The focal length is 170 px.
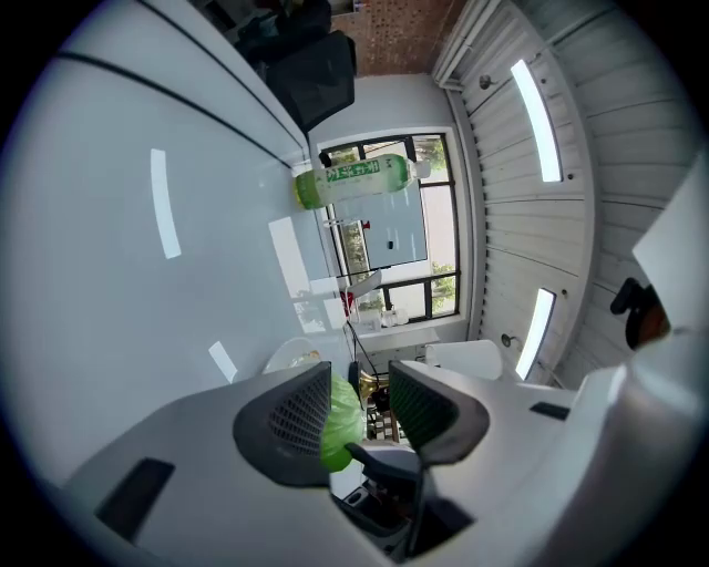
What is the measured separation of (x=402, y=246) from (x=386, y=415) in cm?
342.7

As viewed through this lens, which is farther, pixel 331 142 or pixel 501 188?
pixel 331 142

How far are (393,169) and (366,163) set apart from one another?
4.2cm

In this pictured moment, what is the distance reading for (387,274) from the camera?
10.349ft

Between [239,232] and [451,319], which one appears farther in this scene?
[451,319]

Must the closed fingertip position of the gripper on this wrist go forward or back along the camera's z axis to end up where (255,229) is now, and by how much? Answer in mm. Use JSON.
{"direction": "forward", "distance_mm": 33}

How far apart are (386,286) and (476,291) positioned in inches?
68.80

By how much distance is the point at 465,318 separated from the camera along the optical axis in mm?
3073

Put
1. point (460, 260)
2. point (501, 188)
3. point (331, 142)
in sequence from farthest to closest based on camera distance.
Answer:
point (460, 260) → point (331, 142) → point (501, 188)

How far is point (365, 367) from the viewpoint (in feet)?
9.844

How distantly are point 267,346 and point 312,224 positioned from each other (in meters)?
0.251

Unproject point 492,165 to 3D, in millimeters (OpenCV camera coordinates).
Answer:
(2003, -1727, 1746)

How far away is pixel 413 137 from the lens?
2.271m

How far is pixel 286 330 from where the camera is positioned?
0.178 m

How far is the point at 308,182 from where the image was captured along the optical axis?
0.225 m

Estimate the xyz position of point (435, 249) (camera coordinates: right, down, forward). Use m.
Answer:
(1.500, -0.616, 2.959)

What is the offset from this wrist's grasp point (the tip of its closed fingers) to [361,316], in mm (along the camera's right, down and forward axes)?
(76, 536, 2717)

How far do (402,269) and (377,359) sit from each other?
5.783ft

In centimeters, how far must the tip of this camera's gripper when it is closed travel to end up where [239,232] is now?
14.5

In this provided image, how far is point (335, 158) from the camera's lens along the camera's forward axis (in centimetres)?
249.2

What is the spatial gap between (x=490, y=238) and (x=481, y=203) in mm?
606

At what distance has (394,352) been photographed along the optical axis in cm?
285.3

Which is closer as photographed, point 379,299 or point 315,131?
point 315,131

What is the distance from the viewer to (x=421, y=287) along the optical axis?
315.6 centimetres

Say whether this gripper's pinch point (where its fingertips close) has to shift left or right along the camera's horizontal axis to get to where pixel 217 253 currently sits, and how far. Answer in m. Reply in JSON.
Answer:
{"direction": "left", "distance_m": 0.107}

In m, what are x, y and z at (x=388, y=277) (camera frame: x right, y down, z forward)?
(0.605, -0.090, 3.167)

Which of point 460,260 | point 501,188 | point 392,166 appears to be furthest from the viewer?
point 460,260
